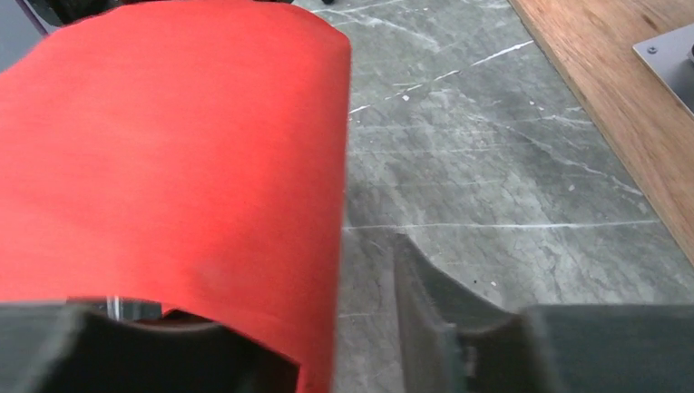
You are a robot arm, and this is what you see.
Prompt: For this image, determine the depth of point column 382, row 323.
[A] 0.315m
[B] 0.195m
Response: A

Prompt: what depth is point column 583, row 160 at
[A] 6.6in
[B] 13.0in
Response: B

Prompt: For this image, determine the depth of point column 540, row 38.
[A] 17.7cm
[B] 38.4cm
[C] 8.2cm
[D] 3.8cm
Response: B

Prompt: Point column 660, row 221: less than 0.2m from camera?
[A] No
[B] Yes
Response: A

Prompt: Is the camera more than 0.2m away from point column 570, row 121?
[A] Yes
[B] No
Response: A

